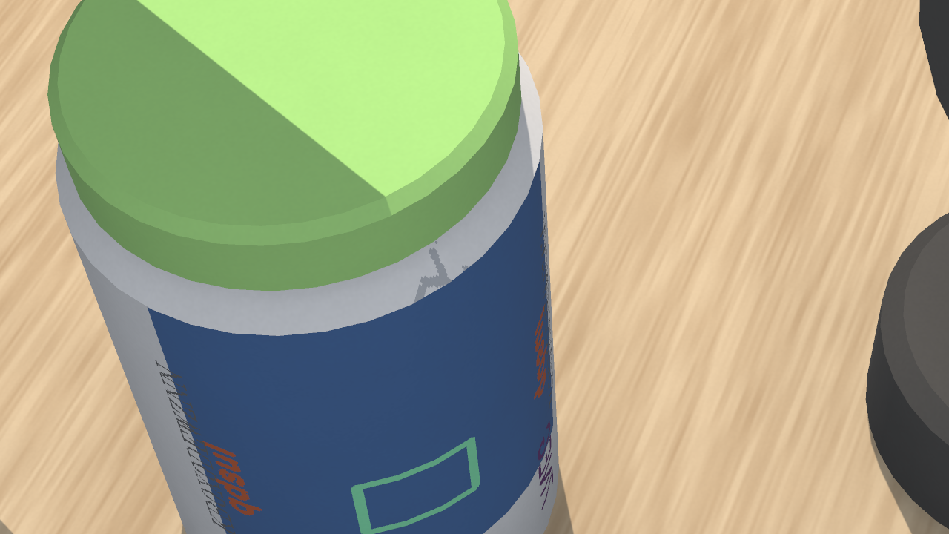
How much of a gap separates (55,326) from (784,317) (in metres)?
0.164

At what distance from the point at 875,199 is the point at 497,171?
170 millimetres

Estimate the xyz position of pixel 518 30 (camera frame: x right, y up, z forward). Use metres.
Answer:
(0.011, 0.060, 0.465)

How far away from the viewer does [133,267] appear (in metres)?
0.281

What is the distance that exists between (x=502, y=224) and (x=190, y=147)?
0.049 metres

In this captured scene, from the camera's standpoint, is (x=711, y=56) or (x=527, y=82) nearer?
(x=527, y=82)

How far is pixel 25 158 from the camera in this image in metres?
0.450

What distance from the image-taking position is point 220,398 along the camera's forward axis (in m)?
0.293

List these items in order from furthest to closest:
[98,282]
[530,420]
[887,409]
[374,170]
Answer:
[887,409] → [530,420] → [98,282] → [374,170]

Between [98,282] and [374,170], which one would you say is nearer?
[374,170]

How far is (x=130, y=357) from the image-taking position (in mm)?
304

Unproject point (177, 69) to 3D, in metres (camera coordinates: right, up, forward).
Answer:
(-0.045, 0.030, 0.282)

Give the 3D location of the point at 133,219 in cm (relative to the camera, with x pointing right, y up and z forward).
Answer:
(-5.0, 0.7, 26.8)

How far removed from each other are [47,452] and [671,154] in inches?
6.27

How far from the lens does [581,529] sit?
1.245 feet

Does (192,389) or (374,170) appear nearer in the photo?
(374,170)

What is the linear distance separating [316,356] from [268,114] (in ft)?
0.122

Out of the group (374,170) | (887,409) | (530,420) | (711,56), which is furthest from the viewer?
(711,56)

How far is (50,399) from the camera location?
40.7 centimetres

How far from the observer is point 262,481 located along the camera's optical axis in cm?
31.3

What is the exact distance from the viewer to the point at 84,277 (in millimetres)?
427

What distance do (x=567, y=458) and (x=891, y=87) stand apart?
0.426 feet

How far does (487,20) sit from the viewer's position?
11.18 inches
